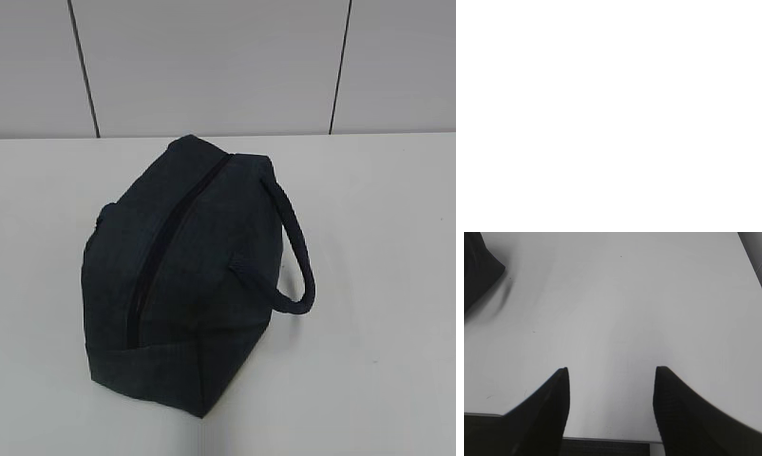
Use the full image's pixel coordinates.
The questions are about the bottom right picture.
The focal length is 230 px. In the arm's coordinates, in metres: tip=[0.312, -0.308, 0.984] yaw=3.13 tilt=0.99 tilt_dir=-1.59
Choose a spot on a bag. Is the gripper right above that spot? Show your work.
Bag: at (480, 271)
Where the gripper would land: (607, 443)
Offset right in the image ≈ -0.223 m
Offset up in the image ≈ 0.276 m
Image right, in the arm's axes = (cos(yaw), sin(yaw)) = (cos(3.13), sin(3.13)) = (-1.000, 0.012)
Image up, in the arm's axes = (-sin(yaw), cos(yaw)) = (-0.012, -1.000)
Move = offset right · image right + offset up · image up = -0.223 · (-1.000, 0.012) + 0.276 · (-0.012, -1.000) = (0.220, -0.279) m
New position = tip + move = (0.312, -0.308) + (0.220, -0.279) = (0.532, -0.587) m
Distance to move = √(0.220² + (-0.279)²) = 0.355 m
Lined up (within 0.02 m)? 0.355 ≥ 0.02, so no
